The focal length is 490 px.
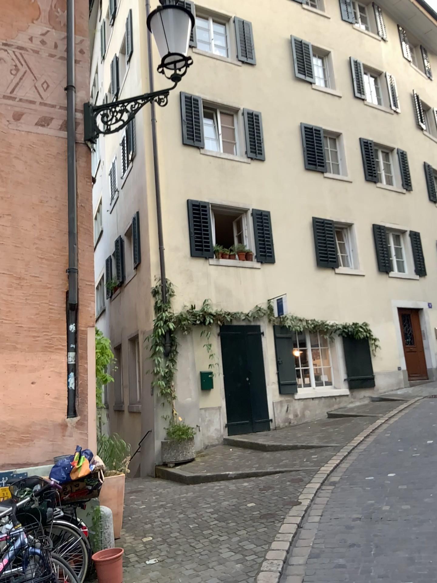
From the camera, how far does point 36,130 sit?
478cm

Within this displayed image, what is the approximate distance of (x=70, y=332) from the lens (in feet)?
14.8

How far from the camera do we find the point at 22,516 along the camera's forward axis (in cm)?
331

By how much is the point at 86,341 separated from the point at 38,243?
1.00 metres

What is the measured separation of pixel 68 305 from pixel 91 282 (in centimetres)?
30

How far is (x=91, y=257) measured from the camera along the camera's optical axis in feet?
15.4

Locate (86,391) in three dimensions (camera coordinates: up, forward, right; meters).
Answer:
(-0.92, 4.42, -1.20)

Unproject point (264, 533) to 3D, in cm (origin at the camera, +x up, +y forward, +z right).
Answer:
(-225, 452, 41)

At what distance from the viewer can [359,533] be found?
431cm

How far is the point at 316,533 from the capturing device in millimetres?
4410

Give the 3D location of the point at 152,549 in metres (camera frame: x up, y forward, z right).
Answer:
(-2.37, 4.47, -0.61)

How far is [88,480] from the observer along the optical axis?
3936mm

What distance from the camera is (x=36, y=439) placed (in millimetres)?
4168

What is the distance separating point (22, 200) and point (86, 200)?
0.59 meters

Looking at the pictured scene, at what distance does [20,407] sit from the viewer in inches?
163
